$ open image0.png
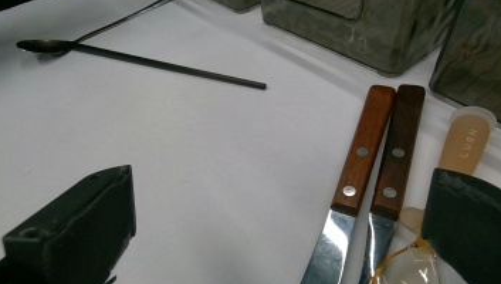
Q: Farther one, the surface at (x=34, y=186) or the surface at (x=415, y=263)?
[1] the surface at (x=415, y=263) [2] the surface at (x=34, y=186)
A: 2
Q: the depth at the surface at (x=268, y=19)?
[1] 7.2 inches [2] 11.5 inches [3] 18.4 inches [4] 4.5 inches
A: 2
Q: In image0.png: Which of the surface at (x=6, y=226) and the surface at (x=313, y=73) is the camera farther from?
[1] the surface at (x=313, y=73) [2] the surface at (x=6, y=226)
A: 1
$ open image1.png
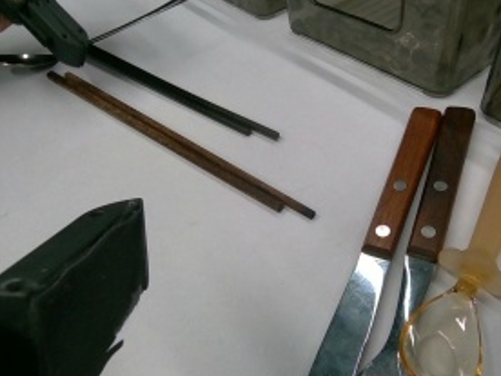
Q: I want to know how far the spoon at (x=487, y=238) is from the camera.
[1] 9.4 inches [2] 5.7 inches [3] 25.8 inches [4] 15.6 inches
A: 2
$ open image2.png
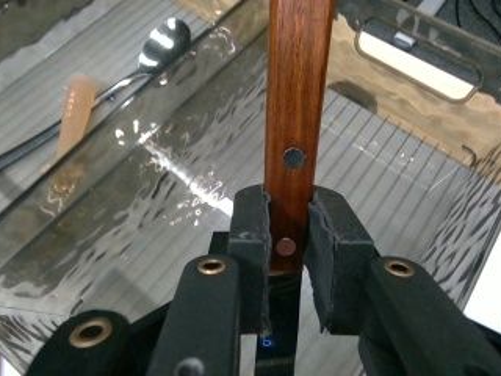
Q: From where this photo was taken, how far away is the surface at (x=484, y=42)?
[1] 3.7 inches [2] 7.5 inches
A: 2
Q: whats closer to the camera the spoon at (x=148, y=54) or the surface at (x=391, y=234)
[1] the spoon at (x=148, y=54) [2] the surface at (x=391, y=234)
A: 2
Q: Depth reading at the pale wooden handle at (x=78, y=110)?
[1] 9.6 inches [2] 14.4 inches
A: 1
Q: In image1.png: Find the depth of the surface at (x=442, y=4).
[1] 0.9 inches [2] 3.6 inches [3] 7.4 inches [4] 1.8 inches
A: 3
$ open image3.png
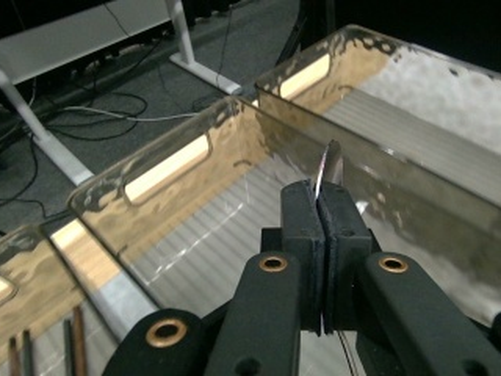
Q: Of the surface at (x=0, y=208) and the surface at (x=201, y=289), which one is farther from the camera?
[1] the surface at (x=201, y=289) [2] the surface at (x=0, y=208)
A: 2
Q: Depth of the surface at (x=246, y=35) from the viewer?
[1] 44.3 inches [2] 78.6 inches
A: 2
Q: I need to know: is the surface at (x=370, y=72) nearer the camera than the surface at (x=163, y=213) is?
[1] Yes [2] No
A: 2
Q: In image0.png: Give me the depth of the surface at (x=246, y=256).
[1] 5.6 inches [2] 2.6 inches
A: 1
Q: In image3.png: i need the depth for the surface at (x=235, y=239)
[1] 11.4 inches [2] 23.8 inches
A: 1
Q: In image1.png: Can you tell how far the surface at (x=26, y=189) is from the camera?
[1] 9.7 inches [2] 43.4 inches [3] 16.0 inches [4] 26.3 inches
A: 1
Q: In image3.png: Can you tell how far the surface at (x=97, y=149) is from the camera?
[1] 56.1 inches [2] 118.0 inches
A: 1
